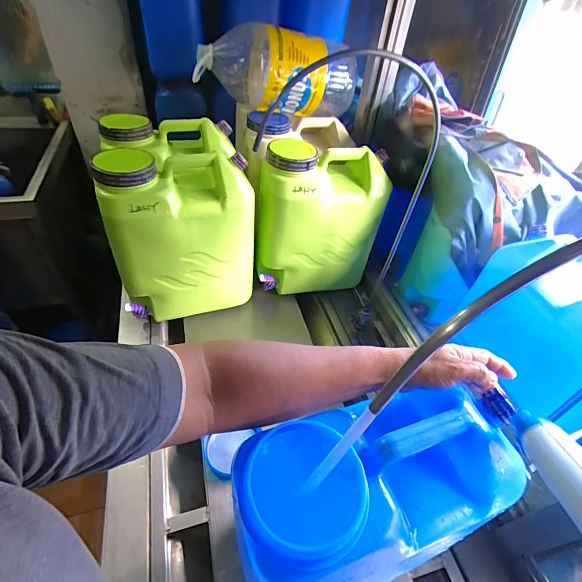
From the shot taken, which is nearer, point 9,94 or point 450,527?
point 450,527

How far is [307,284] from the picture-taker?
108.0 cm

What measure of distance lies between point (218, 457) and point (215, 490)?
0.060 m

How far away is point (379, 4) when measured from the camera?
1200 mm

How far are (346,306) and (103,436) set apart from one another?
36.59 inches

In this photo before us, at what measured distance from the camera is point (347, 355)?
0.404 m

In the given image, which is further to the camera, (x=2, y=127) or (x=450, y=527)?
(x=2, y=127)

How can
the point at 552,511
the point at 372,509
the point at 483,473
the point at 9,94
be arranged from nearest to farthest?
the point at 372,509 < the point at 483,473 < the point at 552,511 < the point at 9,94

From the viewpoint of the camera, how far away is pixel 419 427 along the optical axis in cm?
36.8

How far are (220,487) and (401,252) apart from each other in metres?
0.775

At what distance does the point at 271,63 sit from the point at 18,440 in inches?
39.55

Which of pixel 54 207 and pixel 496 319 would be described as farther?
pixel 54 207

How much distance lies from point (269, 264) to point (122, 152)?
45.4 cm

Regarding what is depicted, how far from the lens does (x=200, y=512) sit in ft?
2.201

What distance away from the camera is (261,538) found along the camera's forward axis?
0.311 m

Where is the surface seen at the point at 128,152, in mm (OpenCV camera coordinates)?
(-362, -308, 781)

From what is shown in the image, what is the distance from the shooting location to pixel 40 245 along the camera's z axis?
41.87 inches

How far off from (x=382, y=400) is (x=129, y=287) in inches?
30.96

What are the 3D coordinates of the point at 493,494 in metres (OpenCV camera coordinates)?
(0.216, 0.217, 0.374)

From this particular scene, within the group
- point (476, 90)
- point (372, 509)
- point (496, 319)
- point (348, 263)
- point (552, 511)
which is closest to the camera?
point (372, 509)

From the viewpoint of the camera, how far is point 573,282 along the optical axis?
67.6cm

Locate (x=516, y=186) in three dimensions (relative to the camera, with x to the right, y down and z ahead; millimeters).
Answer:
(515, -238, 801)

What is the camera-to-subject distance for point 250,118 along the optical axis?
100.0cm
